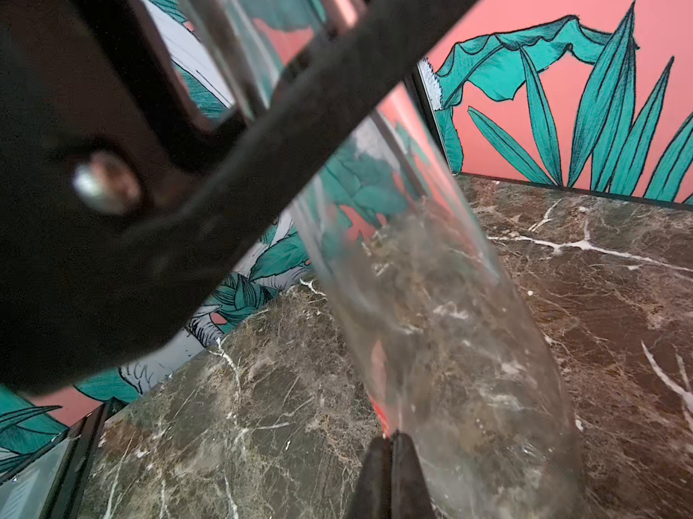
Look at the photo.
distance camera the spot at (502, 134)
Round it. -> 52 cm
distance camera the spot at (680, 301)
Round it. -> 25 cm
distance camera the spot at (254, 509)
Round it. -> 31 cm
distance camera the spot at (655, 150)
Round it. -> 34 cm
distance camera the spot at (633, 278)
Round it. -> 28 cm
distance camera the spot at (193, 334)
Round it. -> 61 cm
